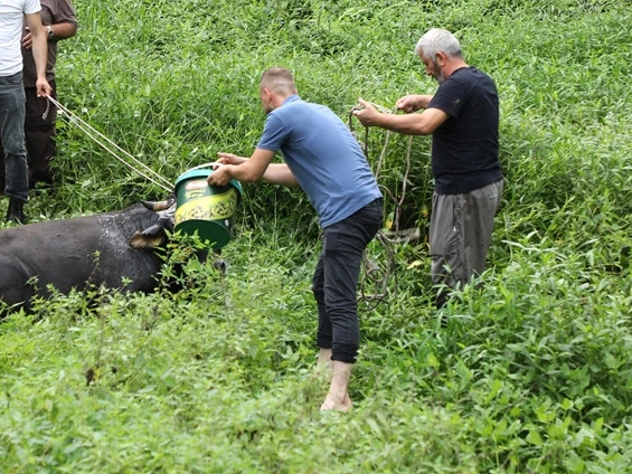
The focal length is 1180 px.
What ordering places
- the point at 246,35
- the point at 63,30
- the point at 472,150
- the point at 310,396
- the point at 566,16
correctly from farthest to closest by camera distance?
the point at 566,16 → the point at 246,35 → the point at 63,30 → the point at 472,150 → the point at 310,396

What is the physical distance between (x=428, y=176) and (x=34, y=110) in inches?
108

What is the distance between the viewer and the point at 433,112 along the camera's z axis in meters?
6.37

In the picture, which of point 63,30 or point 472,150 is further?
point 63,30

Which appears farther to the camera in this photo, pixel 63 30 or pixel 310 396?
pixel 63 30

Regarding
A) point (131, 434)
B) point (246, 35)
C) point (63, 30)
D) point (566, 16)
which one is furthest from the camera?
point (566, 16)

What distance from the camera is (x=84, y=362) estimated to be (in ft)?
17.0

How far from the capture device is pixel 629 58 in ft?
37.2

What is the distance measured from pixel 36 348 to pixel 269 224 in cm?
270

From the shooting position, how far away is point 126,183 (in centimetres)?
818

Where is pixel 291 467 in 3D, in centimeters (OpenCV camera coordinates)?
(-9, 85, 443)

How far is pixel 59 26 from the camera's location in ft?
26.5

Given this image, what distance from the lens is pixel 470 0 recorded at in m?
13.2

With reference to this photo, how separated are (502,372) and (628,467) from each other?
83 cm

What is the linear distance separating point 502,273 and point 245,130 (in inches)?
98.6

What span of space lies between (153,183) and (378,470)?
150 inches

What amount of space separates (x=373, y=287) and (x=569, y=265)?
1.10 metres

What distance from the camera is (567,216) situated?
782 cm

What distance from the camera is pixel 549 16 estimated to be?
13.0 metres

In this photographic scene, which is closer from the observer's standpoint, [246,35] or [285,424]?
[285,424]

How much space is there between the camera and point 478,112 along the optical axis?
255 inches

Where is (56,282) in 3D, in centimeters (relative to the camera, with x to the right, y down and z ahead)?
(-145, 26, 655)

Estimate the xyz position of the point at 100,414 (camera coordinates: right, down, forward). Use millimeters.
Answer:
(-837, 689, 4584)
